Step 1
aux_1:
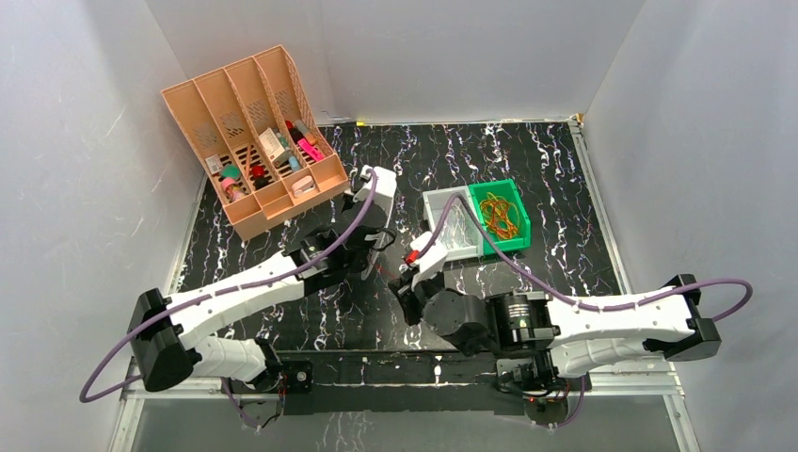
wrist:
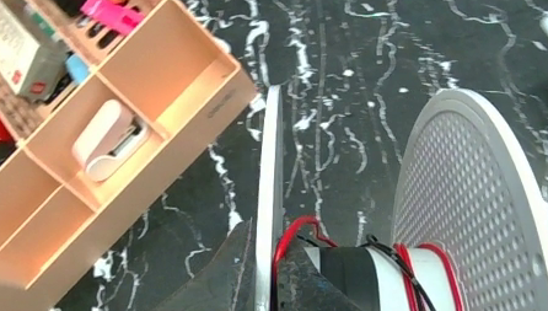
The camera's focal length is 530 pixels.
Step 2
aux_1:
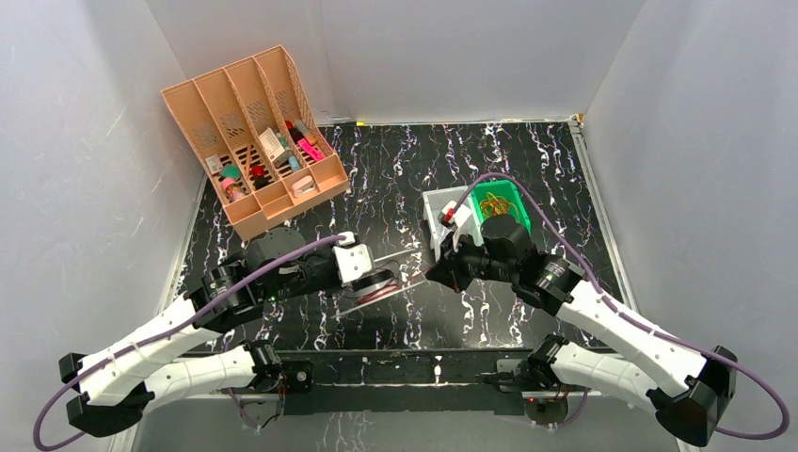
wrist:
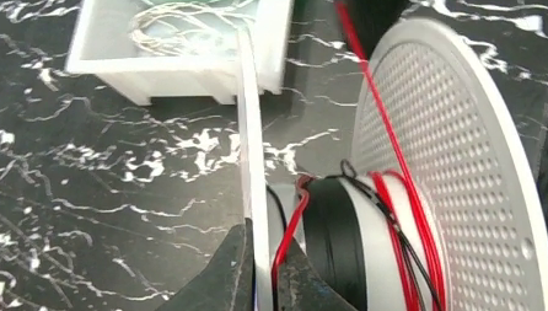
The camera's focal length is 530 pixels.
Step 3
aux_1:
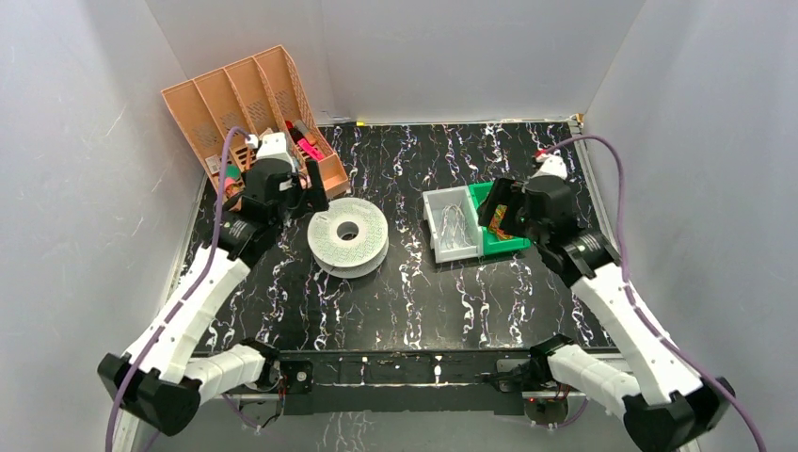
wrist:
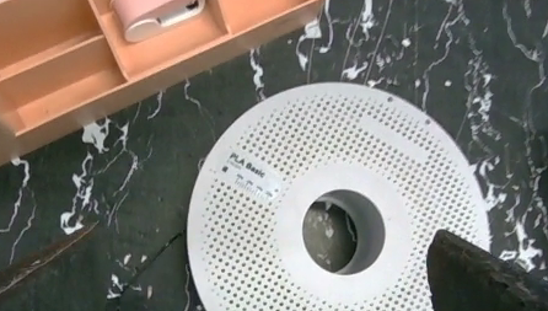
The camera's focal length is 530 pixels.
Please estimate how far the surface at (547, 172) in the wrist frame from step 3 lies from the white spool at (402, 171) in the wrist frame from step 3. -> Straight line: 169 mm.
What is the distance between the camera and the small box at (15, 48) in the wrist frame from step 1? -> About 519 mm.
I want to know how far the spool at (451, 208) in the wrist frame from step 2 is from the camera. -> Approximately 170 mm.
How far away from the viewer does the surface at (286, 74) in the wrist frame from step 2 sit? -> That's 481 mm.
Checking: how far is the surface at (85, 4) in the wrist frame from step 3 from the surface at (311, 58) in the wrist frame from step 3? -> Best guess: 177 mm.
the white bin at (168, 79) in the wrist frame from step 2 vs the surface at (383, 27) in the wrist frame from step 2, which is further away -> The white bin at (168, 79) in the wrist frame from step 2, by depth.
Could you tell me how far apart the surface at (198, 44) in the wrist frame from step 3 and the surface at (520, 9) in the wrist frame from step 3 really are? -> About 289 mm, straight-line.
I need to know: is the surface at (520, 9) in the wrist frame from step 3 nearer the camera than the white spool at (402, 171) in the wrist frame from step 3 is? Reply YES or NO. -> NO.
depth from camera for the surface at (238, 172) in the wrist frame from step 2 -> Maybe 465 mm.
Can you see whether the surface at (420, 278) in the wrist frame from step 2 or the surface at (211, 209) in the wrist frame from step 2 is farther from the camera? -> The surface at (211, 209) in the wrist frame from step 2, by depth.
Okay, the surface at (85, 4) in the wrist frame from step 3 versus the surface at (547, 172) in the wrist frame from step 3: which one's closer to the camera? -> Looks like the surface at (85, 4) in the wrist frame from step 3.
